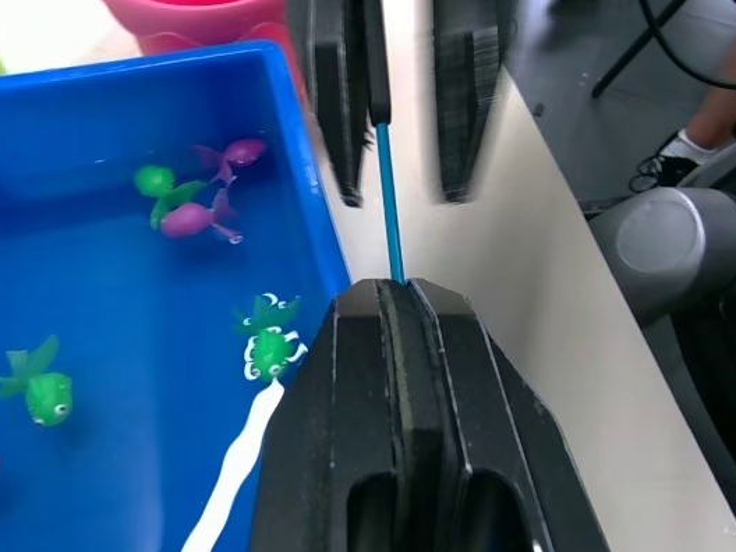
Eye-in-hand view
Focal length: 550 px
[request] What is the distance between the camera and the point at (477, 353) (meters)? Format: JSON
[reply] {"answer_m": 0.068}
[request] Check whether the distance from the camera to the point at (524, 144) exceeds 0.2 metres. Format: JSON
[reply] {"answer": true}
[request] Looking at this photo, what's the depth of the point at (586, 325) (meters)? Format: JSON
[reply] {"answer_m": 0.286}
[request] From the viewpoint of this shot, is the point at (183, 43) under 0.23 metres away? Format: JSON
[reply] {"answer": false}
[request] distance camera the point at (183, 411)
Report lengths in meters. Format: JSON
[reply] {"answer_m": 0.238}
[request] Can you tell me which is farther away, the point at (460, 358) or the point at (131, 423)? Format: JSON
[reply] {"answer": "point at (131, 423)"}
